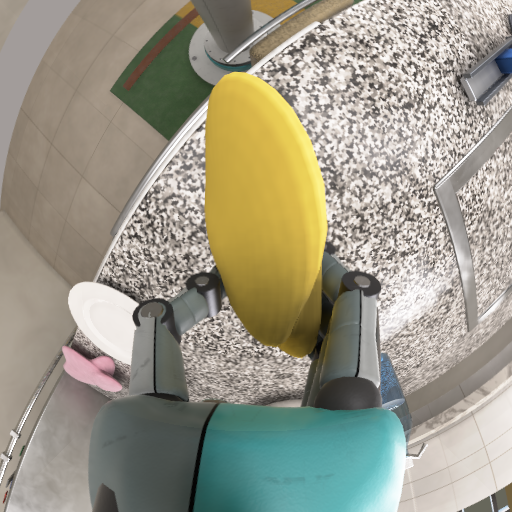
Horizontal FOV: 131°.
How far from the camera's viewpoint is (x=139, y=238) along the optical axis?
28.6 centimetres

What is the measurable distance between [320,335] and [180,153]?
235 millimetres

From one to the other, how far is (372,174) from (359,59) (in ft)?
0.47

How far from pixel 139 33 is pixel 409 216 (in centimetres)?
149.8

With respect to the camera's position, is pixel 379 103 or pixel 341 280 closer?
pixel 341 280

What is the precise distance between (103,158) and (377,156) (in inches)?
55.78

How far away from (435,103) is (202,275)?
1.095 feet

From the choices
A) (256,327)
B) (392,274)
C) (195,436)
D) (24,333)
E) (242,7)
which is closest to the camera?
(195,436)

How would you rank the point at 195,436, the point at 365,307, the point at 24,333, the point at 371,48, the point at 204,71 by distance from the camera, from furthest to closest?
the point at 24,333 → the point at 204,71 → the point at 371,48 → the point at 365,307 → the point at 195,436

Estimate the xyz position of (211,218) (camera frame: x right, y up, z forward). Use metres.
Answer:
(-0.019, 0.016, 0.092)

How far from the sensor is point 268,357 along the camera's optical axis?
0.41 m

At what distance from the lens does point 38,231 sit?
1.29m

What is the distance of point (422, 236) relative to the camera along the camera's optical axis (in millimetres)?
266

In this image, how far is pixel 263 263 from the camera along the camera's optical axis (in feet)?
0.23

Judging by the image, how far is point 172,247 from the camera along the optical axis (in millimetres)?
291

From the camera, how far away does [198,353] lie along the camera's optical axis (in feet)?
1.35

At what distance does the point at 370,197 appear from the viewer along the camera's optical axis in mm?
245

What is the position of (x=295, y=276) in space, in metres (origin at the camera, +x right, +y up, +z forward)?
(0.011, -0.006, 0.063)

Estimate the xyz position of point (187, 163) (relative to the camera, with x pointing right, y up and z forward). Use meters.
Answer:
(-0.079, 0.107, 0.235)

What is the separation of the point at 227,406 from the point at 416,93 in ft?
1.09

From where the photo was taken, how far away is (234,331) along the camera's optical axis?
1.212ft

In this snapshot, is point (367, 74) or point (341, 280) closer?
point (341, 280)
